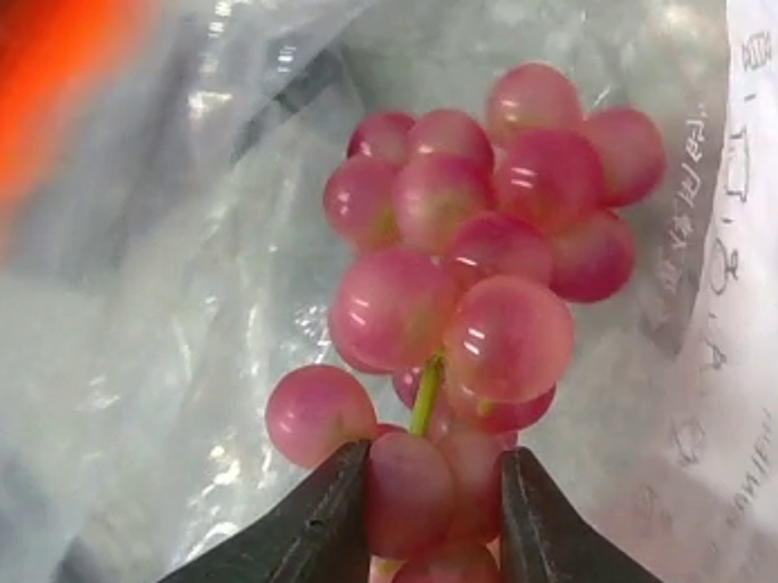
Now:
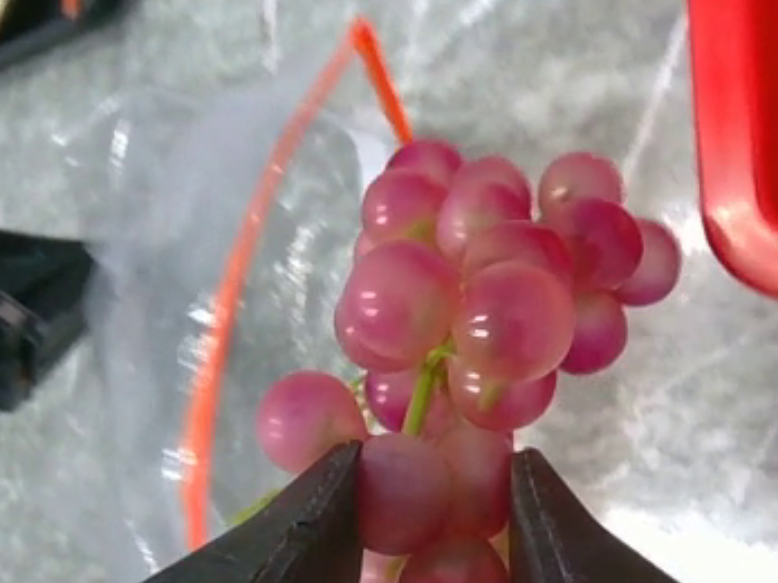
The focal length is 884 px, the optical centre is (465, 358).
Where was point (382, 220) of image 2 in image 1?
moved
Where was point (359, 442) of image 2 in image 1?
moved
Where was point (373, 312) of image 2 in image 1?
moved
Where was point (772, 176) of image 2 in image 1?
out of view
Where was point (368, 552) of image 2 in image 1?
moved
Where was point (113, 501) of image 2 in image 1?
[218, 387]
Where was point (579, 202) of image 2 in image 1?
moved
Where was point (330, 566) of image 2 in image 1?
on the gripper
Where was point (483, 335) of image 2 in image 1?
moved
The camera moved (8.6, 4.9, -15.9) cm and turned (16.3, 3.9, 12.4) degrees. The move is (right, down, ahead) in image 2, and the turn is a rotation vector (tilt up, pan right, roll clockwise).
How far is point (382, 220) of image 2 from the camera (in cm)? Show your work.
Same point in image 1: it moved, so can't triangulate
Depth ≈ 17.7 cm
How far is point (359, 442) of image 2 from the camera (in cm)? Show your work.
Same point in image 1: it moved, so can't triangulate
Depth ≈ 14.8 cm
